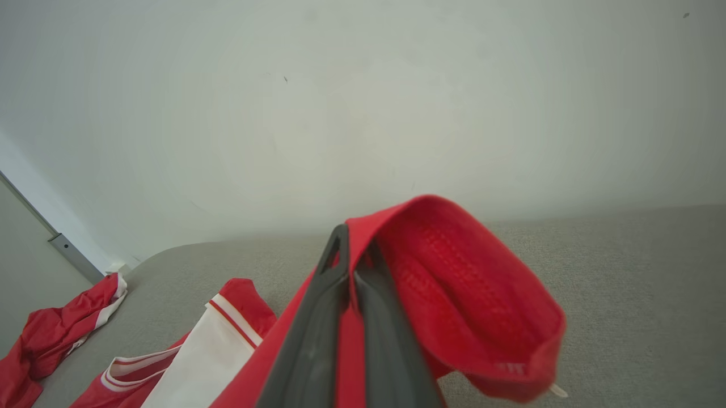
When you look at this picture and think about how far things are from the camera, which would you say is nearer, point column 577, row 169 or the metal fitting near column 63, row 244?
point column 577, row 169
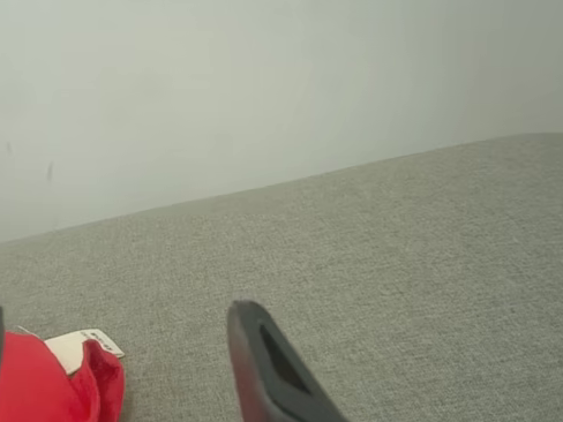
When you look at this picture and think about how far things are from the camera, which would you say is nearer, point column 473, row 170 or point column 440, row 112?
point column 473, row 170
